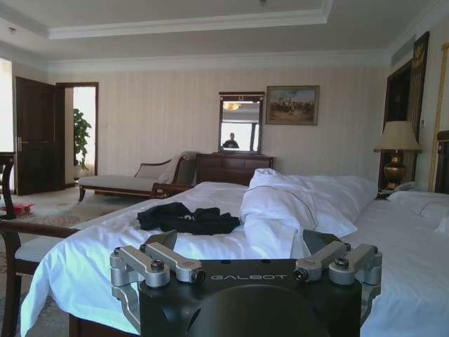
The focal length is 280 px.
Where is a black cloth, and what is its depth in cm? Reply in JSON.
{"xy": [169, 217], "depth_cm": 117.7}
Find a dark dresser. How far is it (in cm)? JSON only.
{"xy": [219, 168], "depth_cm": 412.1}
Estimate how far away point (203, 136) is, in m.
4.632
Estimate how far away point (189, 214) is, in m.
1.227
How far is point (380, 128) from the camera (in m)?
4.008
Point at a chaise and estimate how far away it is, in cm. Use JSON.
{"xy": [177, 170], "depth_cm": 399.5}
